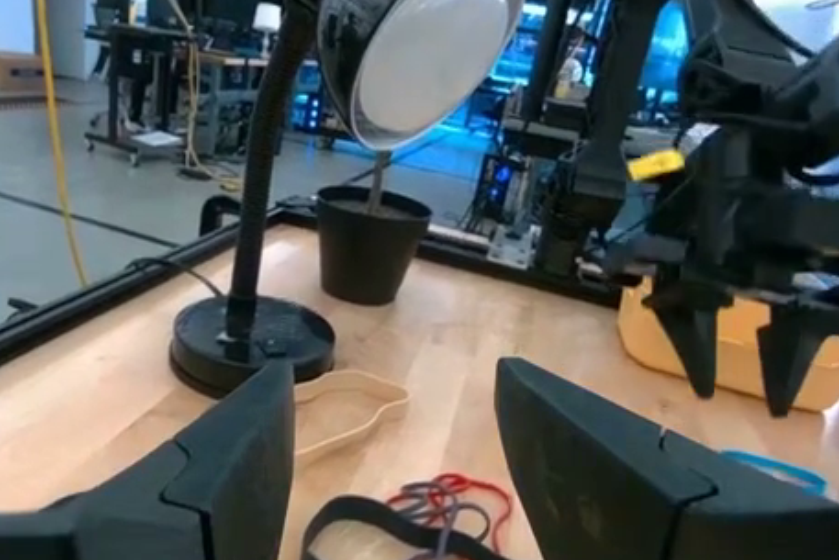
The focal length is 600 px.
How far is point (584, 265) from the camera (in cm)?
73.9
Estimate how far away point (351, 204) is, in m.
0.632
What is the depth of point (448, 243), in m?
0.804
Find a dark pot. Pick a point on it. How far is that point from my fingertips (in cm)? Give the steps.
Where the fingertips would meet: at (392, 378), depth ~ 11.0 cm
Dark pot: at (366, 241), depth ~ 56.6 cm
Ahead = object depth - fingertip depth = 56.6 - 11.0 = 45.6 cm
Right of the fingertips ~ 1.7 cm
Down from the fingertips ~ -5.0 cm
Total distance = sqrt(ahead**2 + right**2 + down**2) = sqrt(45.6**2 + 1.7**2 + (-5.0)**2) = 45.9 cm
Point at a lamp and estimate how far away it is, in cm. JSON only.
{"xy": [402, 2], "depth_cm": 28.2}
